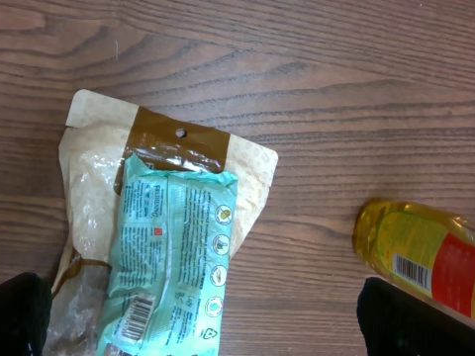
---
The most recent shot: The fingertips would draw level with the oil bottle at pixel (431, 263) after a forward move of 89 millimetres.
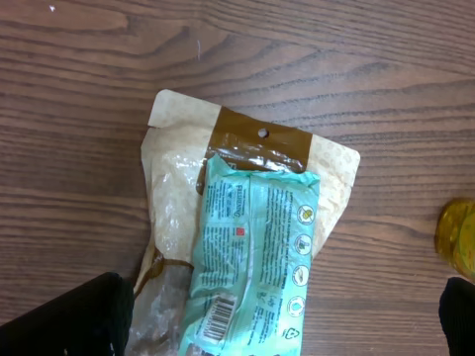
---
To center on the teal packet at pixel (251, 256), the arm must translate left.
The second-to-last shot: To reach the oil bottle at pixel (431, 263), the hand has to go right.
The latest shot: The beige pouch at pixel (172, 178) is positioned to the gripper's left.
